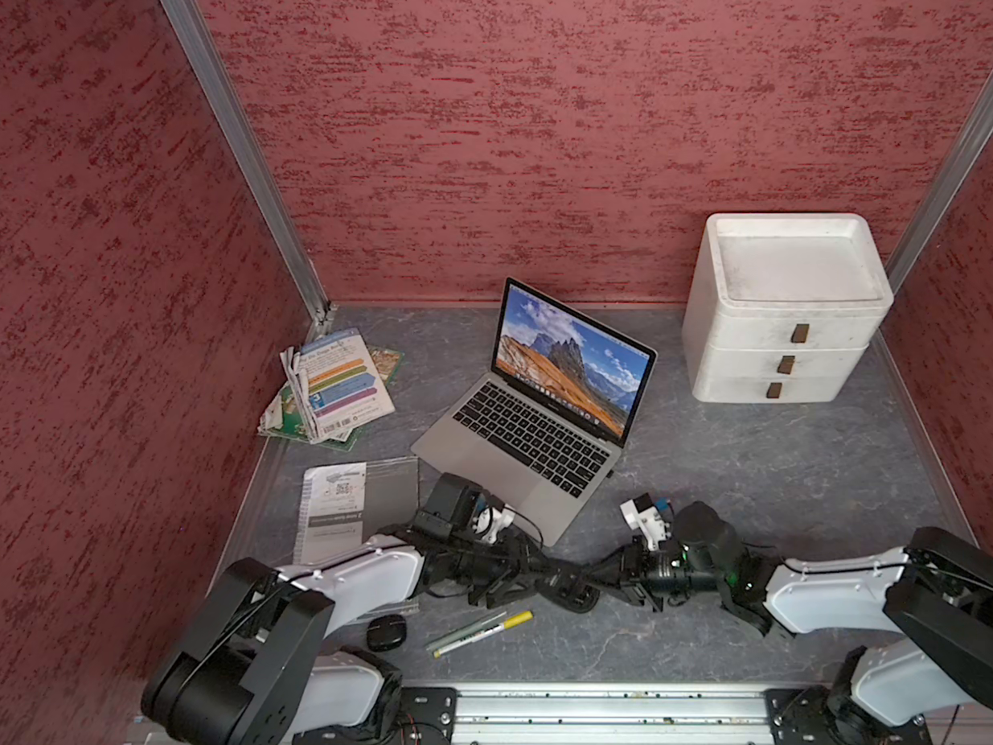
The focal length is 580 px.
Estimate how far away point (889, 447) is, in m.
1.02
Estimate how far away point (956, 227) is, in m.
1.03
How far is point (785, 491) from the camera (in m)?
0.97
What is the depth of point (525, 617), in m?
0.83
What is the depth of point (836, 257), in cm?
98.8
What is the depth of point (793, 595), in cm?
60.2
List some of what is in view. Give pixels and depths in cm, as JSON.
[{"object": "white printed paper sheet", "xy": [331, 521], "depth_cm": 91.6}, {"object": "white three-drawer storage unit", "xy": [777, 308], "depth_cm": 89.6}, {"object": "silver laptop with black keys", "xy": [564, 392], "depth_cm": 102.3}, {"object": "green white pen", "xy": [482, 624], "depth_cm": 81.9}, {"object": "grey setup guide booklet", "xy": [391, 487], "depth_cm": 95.6}, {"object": "small black round object", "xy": [393, 627], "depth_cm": 81.1}]
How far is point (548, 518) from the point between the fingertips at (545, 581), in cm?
10.9
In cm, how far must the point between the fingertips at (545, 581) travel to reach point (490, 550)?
11.4
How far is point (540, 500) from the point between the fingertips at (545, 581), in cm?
14.3
